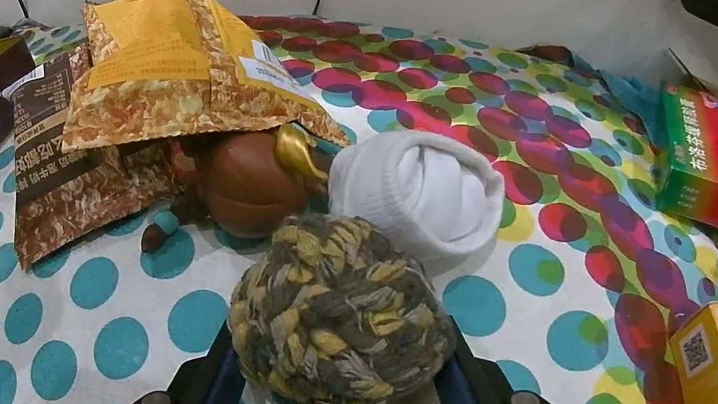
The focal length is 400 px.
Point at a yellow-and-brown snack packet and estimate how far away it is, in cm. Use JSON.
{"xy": [179, 65], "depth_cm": 12.3}
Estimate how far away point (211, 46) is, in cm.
13.6
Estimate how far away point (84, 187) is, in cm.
15.3
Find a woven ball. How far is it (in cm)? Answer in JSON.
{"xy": [338, 322], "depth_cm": 8.2}
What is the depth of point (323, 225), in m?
0.095
